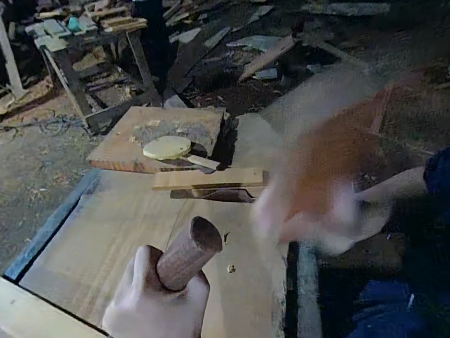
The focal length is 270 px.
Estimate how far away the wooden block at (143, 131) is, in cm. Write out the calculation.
Endpoints: (87, 159), (227, 116)
Real size: about 36.7 cm
Apparent size = sqrt((227 - 87)^2 + (159 - 116)^2) = 146 px
Distance from the camera = focal length * real size / apparent size = 270 * 36.7 / 146 = 67.9 cm
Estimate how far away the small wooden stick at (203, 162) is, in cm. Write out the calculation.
Endpoints: (187, 157), (218, 166)
Real size: about 6.7 cm
Apparent size = sqrt((218 - 187)^2 + (166 - 157)^2) = 32 px
Distance from the camera = focal length * real size / apparent size = 270 * 6.7 / 32 = 56.5 cm
